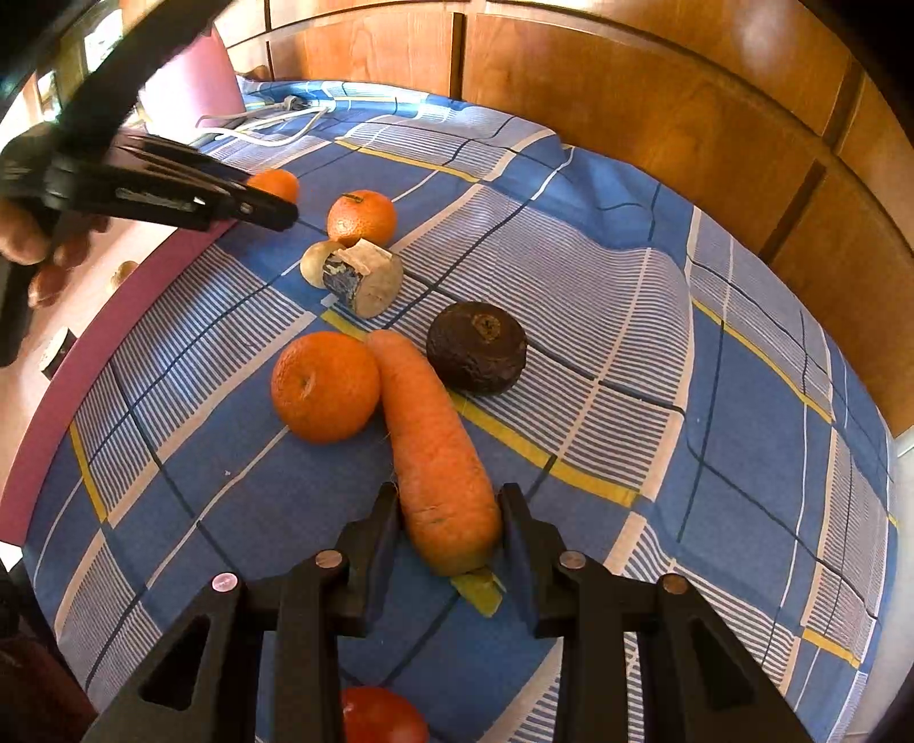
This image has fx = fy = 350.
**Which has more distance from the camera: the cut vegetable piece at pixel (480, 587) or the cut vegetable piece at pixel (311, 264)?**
the cut vegetable piece at pixel (311, 264)

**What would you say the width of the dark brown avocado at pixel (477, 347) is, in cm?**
about 4.0 cm

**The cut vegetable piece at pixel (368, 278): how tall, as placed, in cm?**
about 2.6 cm

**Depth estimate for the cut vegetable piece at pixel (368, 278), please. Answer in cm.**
about 14.3 cm

